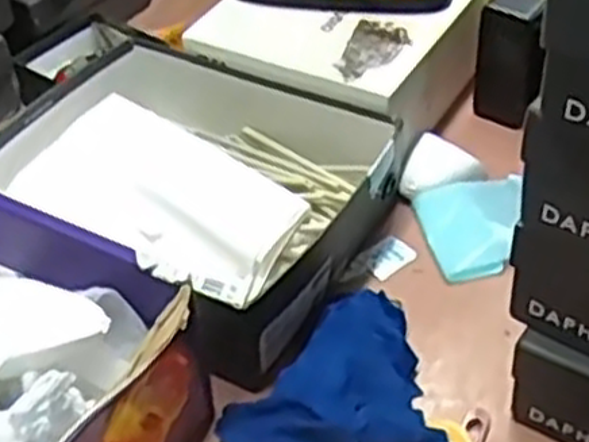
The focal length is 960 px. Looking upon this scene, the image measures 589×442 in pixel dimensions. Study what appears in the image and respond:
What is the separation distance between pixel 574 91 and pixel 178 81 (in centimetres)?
50.7

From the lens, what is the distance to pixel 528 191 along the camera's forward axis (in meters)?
0.57

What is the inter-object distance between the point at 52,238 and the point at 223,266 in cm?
17.1

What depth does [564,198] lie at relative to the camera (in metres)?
0.55

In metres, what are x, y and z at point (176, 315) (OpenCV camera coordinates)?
(-0.076, 0.061, 0.619)

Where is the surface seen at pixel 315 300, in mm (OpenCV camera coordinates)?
(17, 64, 762)

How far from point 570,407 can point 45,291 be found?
371 millimetres

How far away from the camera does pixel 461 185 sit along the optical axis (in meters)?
0.88

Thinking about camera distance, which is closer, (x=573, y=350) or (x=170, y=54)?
(x=573, y=350)

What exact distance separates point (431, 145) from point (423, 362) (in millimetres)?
227

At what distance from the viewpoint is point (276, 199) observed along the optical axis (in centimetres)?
82.0

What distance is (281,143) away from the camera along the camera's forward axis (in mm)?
907

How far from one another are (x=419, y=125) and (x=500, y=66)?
9.7 centimetres

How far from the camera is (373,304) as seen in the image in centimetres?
76.8

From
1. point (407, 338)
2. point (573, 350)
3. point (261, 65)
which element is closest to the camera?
point (573, 350)

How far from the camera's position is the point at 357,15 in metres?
0.90

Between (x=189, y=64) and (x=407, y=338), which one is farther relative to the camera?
(x=189, y=64)

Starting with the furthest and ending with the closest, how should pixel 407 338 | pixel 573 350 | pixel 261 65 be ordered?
pixel 261 65, pixel 407 338, pixel 573 350

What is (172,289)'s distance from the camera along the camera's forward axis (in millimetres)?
634

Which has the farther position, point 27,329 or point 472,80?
point 472,80

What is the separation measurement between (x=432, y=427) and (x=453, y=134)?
37.9cm

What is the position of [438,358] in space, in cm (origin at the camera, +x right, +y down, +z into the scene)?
(11.3, 10.8, 74.8)

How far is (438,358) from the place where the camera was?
2.453 feet
